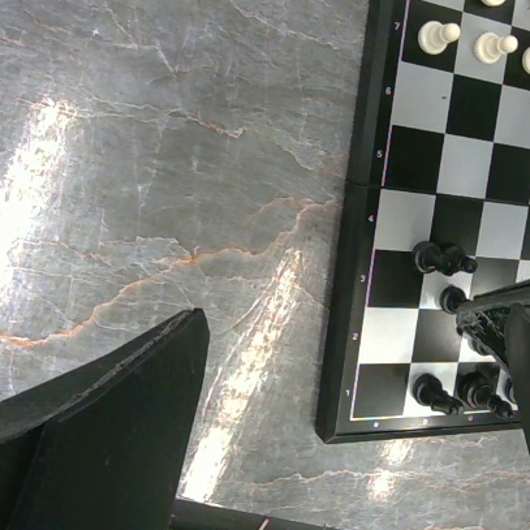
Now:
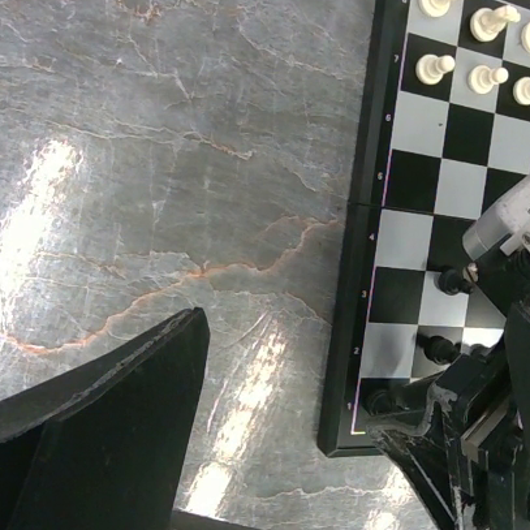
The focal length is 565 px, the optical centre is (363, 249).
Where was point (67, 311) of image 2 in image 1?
[50, 302]
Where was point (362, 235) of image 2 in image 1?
[361, 216]
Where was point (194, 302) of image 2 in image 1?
[185, 290]
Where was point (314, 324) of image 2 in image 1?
[311, 309]
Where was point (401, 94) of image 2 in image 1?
[402, 65]
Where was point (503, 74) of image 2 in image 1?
[512, 43]
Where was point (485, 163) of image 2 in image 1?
[491, 138]
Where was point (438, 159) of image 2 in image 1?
[441, 135]
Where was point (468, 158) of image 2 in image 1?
[473, 133]
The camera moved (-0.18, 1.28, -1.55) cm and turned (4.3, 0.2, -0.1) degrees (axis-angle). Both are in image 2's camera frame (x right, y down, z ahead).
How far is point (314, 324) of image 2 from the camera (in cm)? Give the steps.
Match in image 1: (311, 309)
Lens distortion: small
With the camera's turn undone = (311, 309) rotated by (-4.3, -0.2, 0.1) degrees = (308, 352)
Parallax in y = 352 − 324 = 28 px
Pixels from centre = 352 − 249 = 103 px
Depth = (focal length × move down − pixels from centre × move ahead) / parallax = (565 × 1.28 − 103 × (-1.55)) / 28 = (723.2 − (-159.65)) / 28 = 882.85 / 28 = 31.5 cm
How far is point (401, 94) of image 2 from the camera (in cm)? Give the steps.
Match in image 1: (402, 65)
Lens distortion: small
With the camera's turn undone = (402, 65) rotated by (-4.3, -0.2, 0.1) degrees = (399, 111)
Parallax in y = 111 − 94 = 17 px
Pixels from centre = 111 − 249 = -138 px
Depth = (focal length × move down − pixels from centre × move ahead) / parallax = (565 × 1.28 − (-138) × (-1.55)) / 17 = (723.2 − 213.9) / 17 = 509.3 / 17 = 30.0 cm
